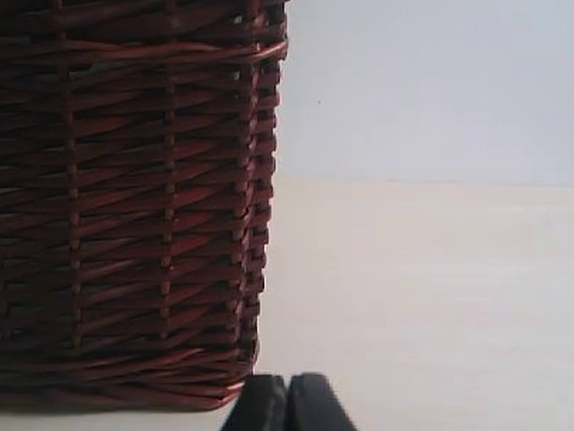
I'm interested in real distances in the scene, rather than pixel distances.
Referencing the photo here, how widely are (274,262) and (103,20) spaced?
28.2 cm

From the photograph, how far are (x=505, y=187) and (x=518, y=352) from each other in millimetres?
269

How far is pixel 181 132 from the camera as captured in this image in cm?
29.9

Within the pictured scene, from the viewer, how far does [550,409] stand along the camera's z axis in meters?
0.398

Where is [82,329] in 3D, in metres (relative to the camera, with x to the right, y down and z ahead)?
(-0.100, 0.056, 0.339)

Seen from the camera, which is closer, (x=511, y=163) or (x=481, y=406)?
(x=481, y=406)

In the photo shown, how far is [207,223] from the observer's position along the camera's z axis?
33.0 cm

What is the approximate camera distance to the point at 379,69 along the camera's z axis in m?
0.651

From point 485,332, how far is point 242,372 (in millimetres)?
172

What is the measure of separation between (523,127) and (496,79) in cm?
5.8

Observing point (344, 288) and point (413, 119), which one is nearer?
point (344, 288)

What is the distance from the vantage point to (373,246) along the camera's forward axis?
55.0cm

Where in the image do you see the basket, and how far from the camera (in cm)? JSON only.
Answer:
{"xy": [44, 160], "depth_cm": 28.7}

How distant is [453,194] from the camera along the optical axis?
0.652 meters

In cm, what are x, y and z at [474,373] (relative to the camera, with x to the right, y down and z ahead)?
(11.2, 9.5, 41.9)

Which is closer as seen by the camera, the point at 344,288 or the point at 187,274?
the point at 187,274

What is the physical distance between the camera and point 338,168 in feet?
2.288

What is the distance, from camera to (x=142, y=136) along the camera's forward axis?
29.3 centimetres
